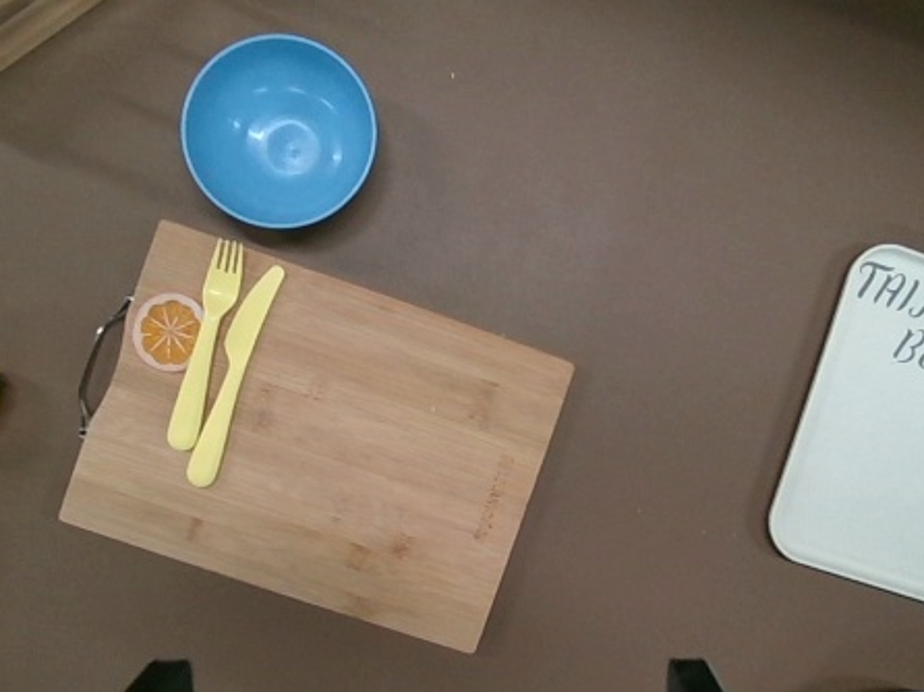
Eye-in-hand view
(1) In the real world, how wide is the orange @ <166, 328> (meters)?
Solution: Roughly 0.05 meters.
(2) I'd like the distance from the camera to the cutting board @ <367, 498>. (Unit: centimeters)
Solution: Roughly 61 centimeters.
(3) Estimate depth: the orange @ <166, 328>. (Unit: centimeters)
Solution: Roughly 59 centimeters.
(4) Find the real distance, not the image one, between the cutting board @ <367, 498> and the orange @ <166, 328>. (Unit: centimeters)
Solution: Roughly 19 centimeters.
